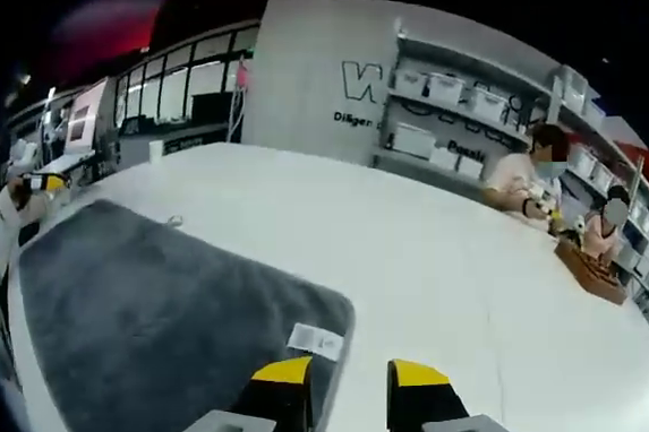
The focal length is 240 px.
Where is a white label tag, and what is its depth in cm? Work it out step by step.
Position in the image: (306, 337)
Endpoints: (291, 333), (341, 349)
Apparent size = √((341 - 291)² + (349 - 333)²) = 52 px
Physical size ≈ 5.4 cm
Depth = focal length × physical size / apparent size = 240 × 5.4 / 52 = 24.9 cm
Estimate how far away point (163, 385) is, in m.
0.144
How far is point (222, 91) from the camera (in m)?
2.894
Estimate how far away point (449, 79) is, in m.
1.419
